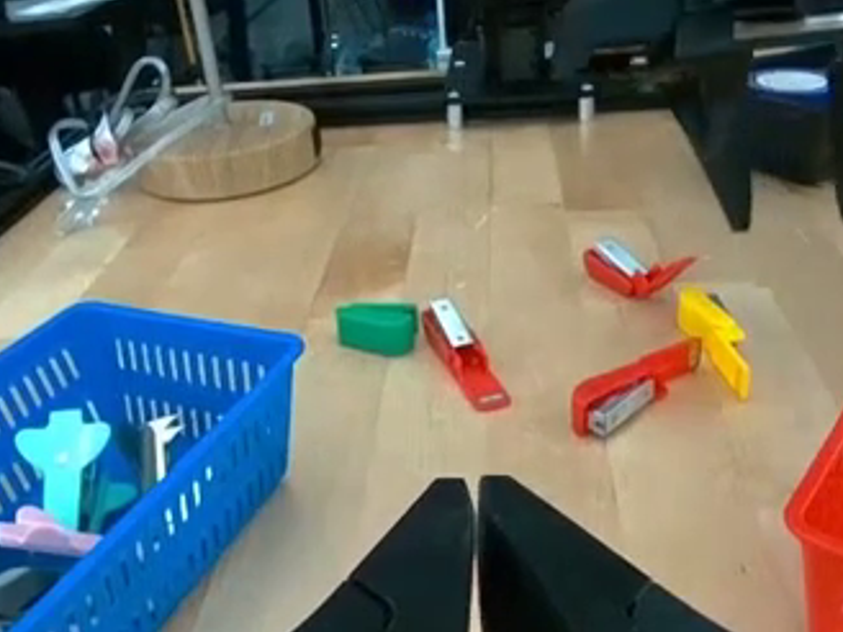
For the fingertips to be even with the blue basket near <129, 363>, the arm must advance 9.1 inches.
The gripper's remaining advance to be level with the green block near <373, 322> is 11.3 inches.
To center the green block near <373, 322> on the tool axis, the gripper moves 0.8 inches to the left and 2.4 inches down.
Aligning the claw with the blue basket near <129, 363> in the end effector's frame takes 4.7 inches to the left and 2.4 inches down.
